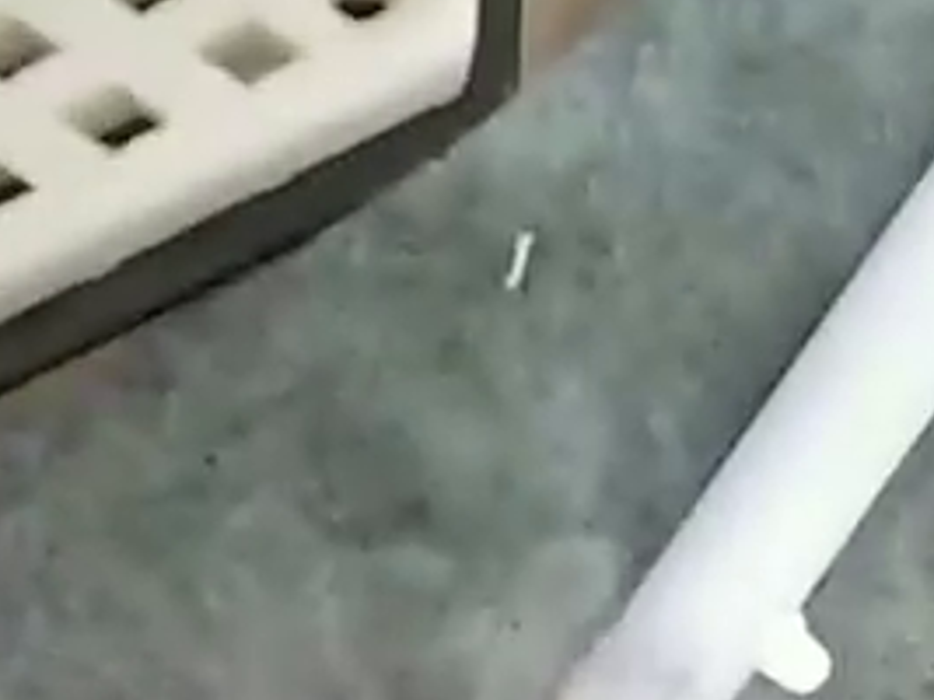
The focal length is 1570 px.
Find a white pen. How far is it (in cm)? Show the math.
Location: (911, 337)
Endpoints: (658, 562), (824, 678)
Apparent span = sqrt((824 - 658)^2 + (678 - 562)^2) = 203 px
Real span ≈ 1.8 cm
Distance from the camera = focal length * real span / apparent span = 1570 * 1.8 / 203 = 13.9 cm
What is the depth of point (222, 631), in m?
0.135
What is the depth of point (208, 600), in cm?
13.5
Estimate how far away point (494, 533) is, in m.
0.136
